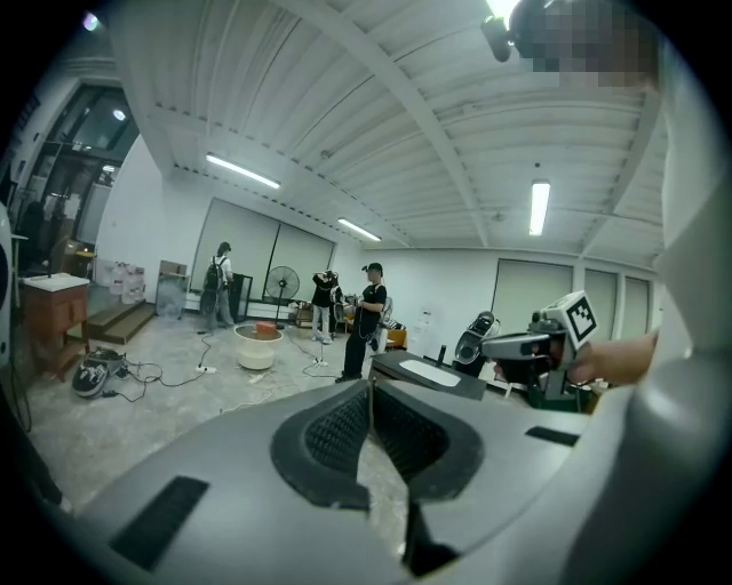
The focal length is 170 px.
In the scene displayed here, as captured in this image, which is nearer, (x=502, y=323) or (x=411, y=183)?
(x=411, y=183)

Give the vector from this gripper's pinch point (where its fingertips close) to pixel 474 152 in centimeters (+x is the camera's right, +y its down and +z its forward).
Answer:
(110.8, -157.0, 123.8)

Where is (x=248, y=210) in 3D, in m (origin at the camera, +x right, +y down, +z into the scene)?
(-2.962, -2.068, 3.484)

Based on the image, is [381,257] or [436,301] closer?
[436,301]

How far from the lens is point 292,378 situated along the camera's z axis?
1919mm

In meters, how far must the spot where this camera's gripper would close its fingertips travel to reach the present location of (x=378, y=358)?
1.25

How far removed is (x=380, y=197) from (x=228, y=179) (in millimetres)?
3360

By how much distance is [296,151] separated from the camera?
6.161ft

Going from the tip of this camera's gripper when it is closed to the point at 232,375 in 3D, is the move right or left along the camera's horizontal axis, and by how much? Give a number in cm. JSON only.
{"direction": "left", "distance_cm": 155.7}

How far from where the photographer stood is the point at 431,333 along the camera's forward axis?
3899mm

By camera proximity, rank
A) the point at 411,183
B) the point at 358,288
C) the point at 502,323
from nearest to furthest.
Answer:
1. the point at 411,183
2. the point at 502,323
3. the point at 358,288

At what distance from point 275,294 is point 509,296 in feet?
16.87

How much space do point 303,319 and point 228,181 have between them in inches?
150.54

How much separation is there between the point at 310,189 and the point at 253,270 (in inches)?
97.66

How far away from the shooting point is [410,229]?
3811mm

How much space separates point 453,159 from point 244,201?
432.6 centimetres

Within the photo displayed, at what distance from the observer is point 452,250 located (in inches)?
150.46

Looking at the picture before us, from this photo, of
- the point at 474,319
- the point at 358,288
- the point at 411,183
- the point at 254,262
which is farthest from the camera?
the point at 358,288

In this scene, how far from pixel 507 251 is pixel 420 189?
237.1 cm

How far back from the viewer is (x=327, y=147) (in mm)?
1785

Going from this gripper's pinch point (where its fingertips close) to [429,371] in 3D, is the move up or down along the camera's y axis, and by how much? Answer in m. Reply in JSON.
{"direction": "down", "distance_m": 0.528}

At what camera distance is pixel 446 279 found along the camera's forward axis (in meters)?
3.85

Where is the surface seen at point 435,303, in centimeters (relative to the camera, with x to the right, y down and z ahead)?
(158.5, 21.4, 396.8)

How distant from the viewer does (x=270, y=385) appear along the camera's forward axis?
5.383 ft

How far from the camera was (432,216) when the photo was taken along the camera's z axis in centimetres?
298.4

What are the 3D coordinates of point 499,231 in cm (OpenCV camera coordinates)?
(246.2, -119.9, 269.6)

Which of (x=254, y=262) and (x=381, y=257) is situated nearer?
(x=254, y=262)
